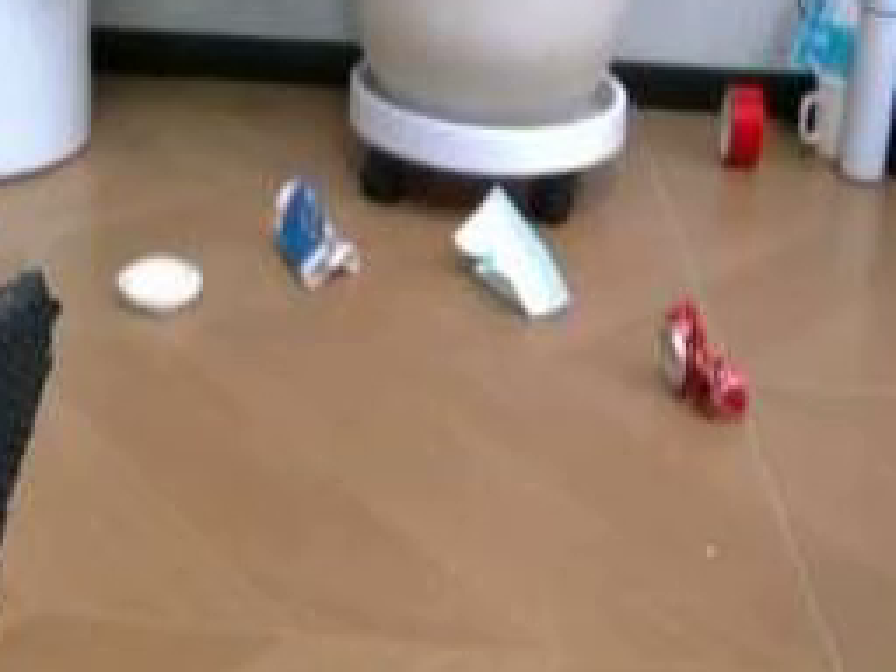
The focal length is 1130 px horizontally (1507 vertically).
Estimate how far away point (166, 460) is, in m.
1.021
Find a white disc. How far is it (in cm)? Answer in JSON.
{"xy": [155, 278], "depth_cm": 127.1}
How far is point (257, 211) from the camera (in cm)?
150.9
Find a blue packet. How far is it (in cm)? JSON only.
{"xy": [309, 229], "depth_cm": 135.3}
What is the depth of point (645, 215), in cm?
155.9
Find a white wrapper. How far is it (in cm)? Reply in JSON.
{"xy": [509, 250], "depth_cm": 133.3}
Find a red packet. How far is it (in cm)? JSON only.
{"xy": [708, 358], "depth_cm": 112.8}
